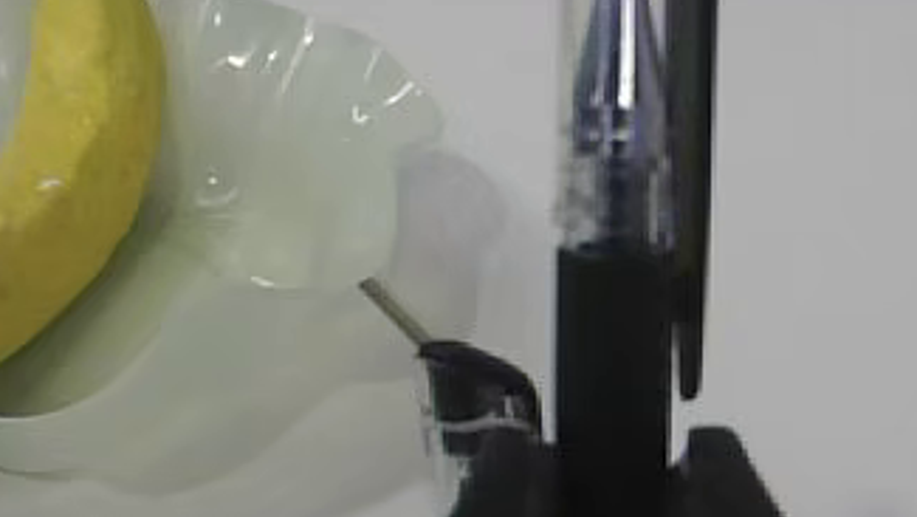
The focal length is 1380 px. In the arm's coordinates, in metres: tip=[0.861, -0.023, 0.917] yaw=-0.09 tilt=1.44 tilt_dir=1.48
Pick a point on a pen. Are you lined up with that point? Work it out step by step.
Pen: at (624, 162)
Going straight down, the gripper lands at: (604, 469)
Offset right in the image ≈ 0.000 m
Offset up in the image ≈ 0.002 m
Image right, in the arm's axes = (cos(yaw), sin(yaw)) = (cos(-0.09), sin(-0.09)) = (0.996, -0.090)
Image up, in the arm's axes = (-sin(yaw), cos(yaw)) = (0.090, 0.996)
Move = offset right * image right + offset up * image up = 0.000 * (0.996, -0.090) + 0.002 * (0.090, 0.996) = (0.000, 0.002) m
Goal = tip + move = (0.861, -0.023) + (0.000, 0.002) = (0.861, -0.021) m
Length of the move = sqrt(0.000^2 + 0.002^2) = 0.002 m
Lined up (within 0.02 m)? 0.002 < 0.02, so yes
